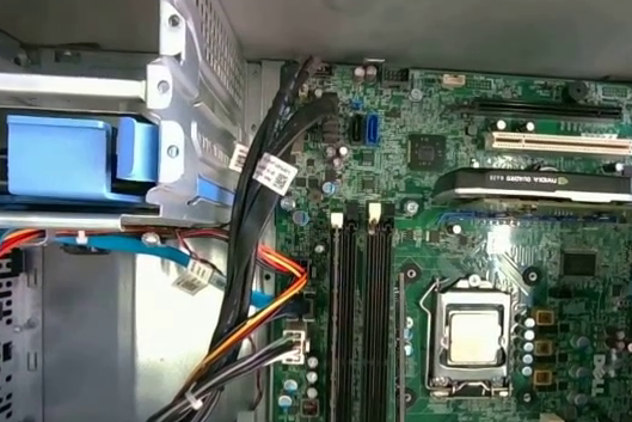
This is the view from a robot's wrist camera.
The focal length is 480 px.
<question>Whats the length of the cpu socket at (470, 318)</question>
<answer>7.1 cm</answer>
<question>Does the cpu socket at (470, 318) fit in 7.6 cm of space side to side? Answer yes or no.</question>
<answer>yes</answer>
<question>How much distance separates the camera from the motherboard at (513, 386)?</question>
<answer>29.0 cm</answer>
